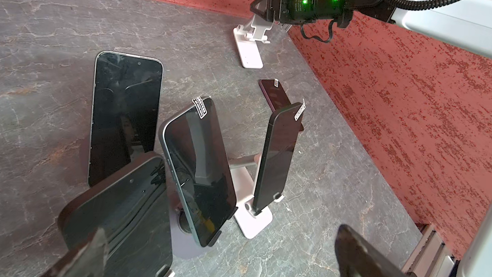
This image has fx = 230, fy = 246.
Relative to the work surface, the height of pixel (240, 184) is 0.00 m.
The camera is 0.33 m above the work surface.
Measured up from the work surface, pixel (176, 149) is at 0.14 m.
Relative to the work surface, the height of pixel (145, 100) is 0.11 m.
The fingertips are 0.23 m off the work surface.
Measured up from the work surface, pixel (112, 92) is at 0.11 m.
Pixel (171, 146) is 0.15 m above the work surface.
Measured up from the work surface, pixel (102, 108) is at 0.10 m.
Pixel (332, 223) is 0.00 m above the work surface.
